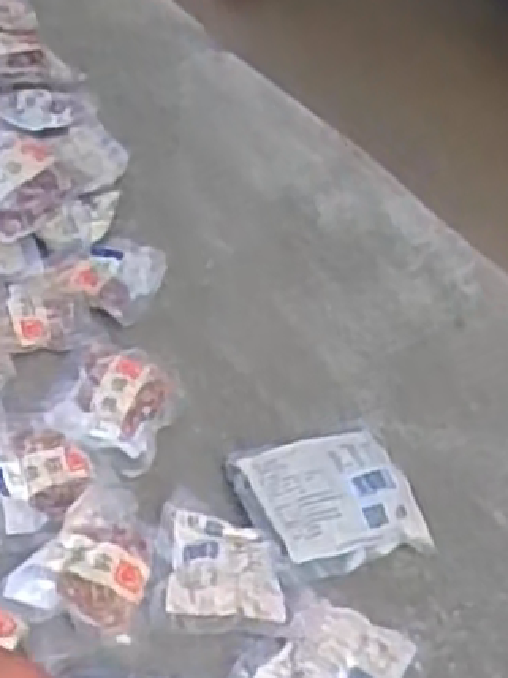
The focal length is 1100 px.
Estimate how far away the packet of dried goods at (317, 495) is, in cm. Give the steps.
Edge pixels: (250, 522), (409, 481)
Actual span: about 13.2 cm
Span in pixels = sqrt((409 - 250)^2 + (522 - 481)^2) = 164 px
Depth = focal length * actual span / span in pixels = 1100 * 13.2 / 164 = 88.5 cm
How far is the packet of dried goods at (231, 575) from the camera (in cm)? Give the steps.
Edge pixels: (160, 598), (286, 598)
Actual span: about 9.6 cm
Span in pixels = 286 - 160 = 126 px
Depth = focal length * actual span / span in pixels = 1100 * 9.6 / 126 = 83.8 cm
